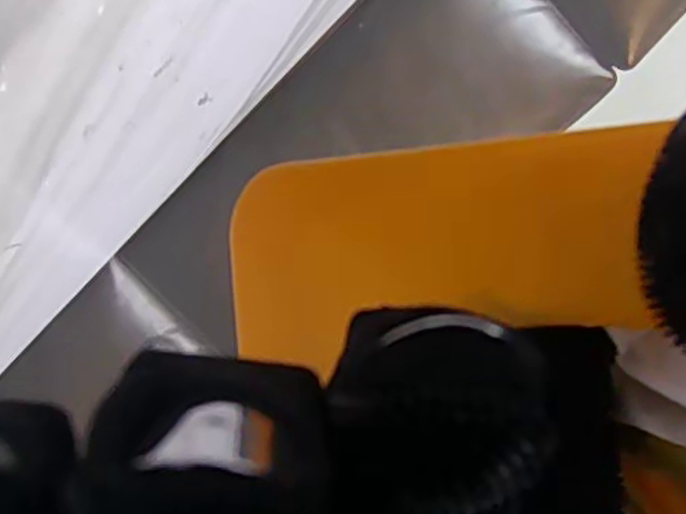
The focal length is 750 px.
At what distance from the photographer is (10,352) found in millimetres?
572

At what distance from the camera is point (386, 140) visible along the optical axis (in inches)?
24.29

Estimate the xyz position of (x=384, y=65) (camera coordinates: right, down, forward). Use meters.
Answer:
(0.033, -0.150, 0.621)

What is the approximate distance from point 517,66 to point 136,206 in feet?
1.05

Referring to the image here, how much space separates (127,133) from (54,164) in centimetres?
5.8

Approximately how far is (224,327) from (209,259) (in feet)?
0.19

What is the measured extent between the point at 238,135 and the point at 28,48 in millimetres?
339

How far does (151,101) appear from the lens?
1.360 ft

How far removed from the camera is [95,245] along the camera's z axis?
0.54 m

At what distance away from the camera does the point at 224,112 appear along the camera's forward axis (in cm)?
54.8

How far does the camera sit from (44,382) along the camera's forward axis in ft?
1.98

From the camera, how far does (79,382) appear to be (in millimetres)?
603

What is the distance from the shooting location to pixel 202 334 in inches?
23.82

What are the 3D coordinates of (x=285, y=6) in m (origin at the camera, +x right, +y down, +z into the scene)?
(-0.035, -0.150, 0.477)

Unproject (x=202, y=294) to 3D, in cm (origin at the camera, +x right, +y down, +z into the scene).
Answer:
(-11.3, 3.2, 60.8)

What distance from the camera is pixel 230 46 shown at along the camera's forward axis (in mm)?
453
